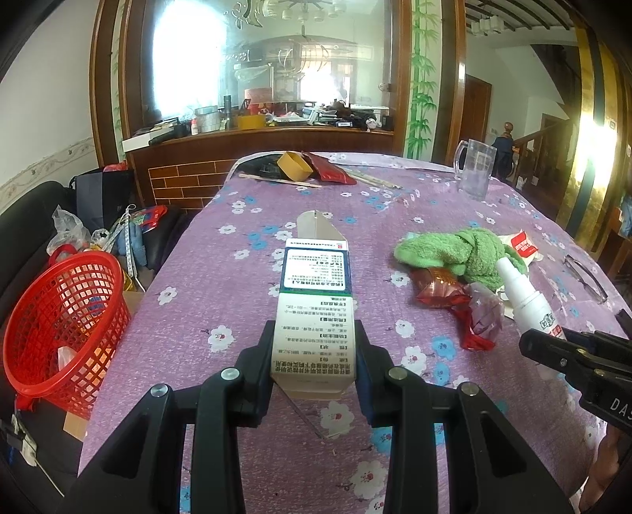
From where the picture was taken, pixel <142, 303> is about 21 cm away.
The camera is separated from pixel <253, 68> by 77 cm.
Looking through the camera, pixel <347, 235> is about 33 cm away.
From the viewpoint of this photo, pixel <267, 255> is 29 cm away.
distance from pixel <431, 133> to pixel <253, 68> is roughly 86 cm
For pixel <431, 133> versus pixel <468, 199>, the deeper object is pixel <431, 133>.
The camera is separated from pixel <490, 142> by 341 cm.
